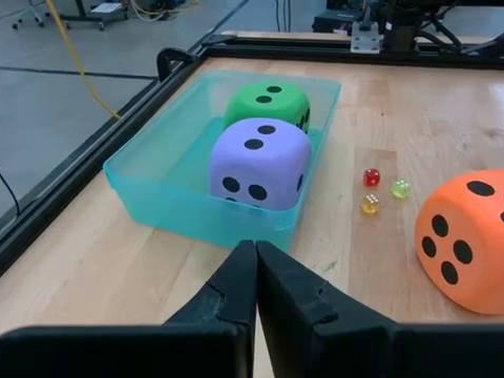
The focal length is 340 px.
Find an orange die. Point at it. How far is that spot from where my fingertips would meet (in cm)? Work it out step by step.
Where the fingertips would meet: pixel (253, 252), depth ~ 11.0 cm
Orange die: pixel (491, 240), depth ~ 21.4 cm
Forward = object depth - fingertip depth = 21.4 - 11.0 = 10.4 cm
Right of the fingertips ~ 16.2 cm
Down from the fingertips ~ 1.2 cm
Straight-line distance = sqrt(forward**2 + right**2 + down**2) = sqrt(10.4**2 + 16.2**2 + 1.2**2) = 19.3 cm
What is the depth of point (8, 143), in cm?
210.2
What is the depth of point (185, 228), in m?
0.324
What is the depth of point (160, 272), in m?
0.301
